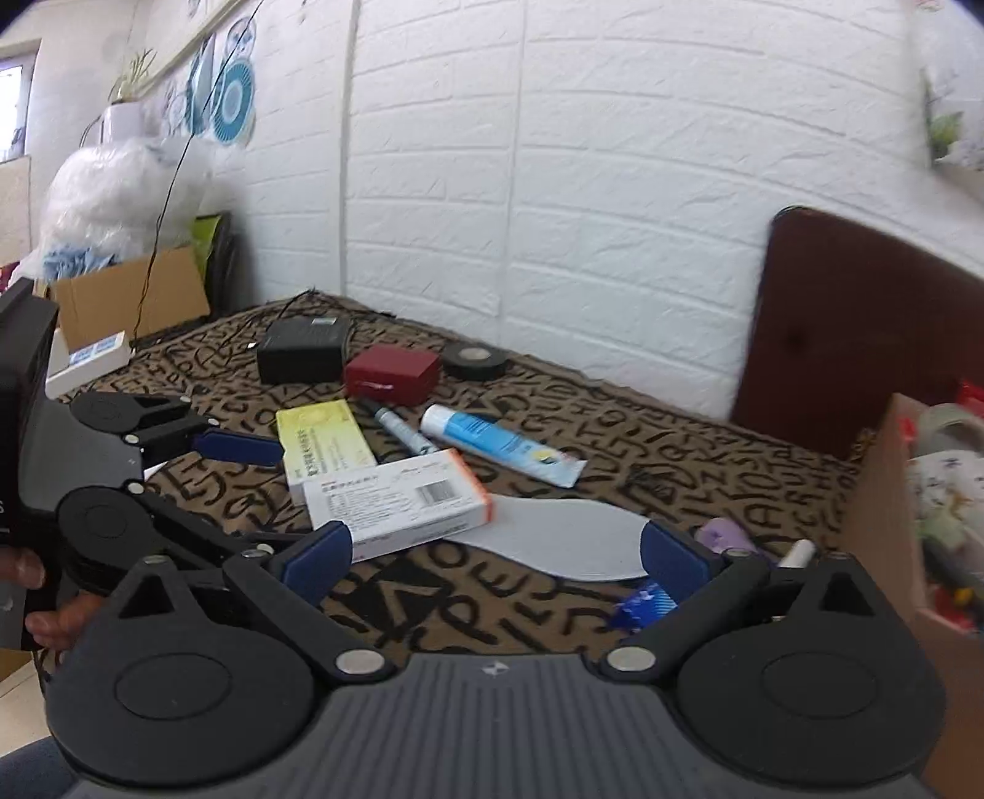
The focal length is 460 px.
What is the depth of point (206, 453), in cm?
19.9
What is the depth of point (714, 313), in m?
0.418
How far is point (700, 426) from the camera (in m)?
0.400
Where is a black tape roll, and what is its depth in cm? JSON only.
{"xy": [466, 362], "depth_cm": 46.7}
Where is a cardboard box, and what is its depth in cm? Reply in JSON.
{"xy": [176, 289], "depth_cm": 64.7}
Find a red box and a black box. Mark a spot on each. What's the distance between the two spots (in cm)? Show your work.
Red box: at (394, 375), depth ≈ 39.3 cm
Black box: at (302, 348), depth ≈ 41.1 cm
Gap in the image plane ≈ 10.4 cm
Depth gap = 41.1 - 39.3 = 1.8 cm
Straight-line distance = √(gap in the image plane² + depth gap²) = √(10.4² + 1.8²) = 10.6 cm
